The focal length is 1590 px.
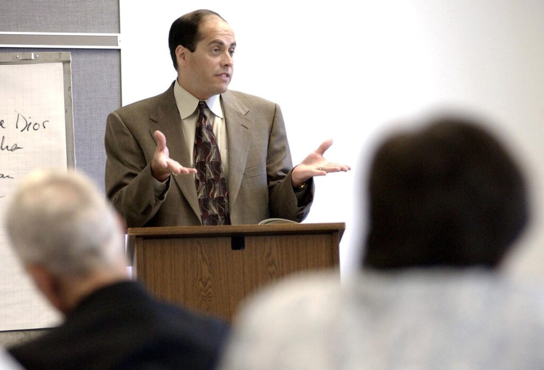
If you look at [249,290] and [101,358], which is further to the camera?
[249,290]

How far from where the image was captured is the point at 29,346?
7.88ft

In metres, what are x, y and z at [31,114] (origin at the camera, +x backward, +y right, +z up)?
(-8.10, -1.22, 0.36)

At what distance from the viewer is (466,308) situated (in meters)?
1.91

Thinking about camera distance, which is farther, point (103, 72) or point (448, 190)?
point (103, 72)

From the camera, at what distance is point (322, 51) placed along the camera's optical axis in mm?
8977

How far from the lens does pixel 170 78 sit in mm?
8391

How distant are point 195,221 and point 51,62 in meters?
2.26

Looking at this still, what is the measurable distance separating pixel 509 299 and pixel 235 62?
22.5 feet

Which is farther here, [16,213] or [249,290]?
[249,290]

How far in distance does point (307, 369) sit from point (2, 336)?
6139mm

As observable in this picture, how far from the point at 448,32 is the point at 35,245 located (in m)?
7.07

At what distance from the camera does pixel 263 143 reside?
6723 millimetres

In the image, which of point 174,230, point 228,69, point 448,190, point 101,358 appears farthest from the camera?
point 228,69

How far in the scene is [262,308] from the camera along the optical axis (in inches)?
78.0

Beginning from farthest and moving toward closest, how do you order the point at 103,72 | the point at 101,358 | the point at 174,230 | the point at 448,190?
the point at 103,72 → the point at 174,230 → the point at 101,358 → the point at 448,190

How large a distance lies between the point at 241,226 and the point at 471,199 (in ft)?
10.5

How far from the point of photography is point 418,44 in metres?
9.26

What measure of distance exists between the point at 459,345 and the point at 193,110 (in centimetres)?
482

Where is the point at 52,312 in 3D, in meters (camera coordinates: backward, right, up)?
(-7.96, -1.09, -0.64)

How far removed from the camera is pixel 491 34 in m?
9.42

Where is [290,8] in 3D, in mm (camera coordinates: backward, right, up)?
(-8898, 102, 985)

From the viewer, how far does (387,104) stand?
9.12 m
